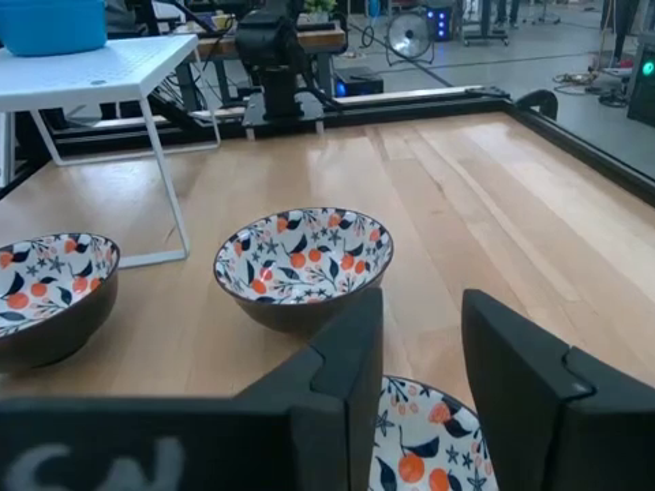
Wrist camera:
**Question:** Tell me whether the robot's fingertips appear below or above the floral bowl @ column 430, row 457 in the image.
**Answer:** In the image, the robot's fingertips are above the floral bowl @ column 430, row 457.

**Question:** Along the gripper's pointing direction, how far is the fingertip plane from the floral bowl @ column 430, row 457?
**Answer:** The floral bowl @ column 430, row 457 is 0.053 m ahead.

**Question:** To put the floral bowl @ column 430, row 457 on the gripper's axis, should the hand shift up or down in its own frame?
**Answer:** The gripper should go down.

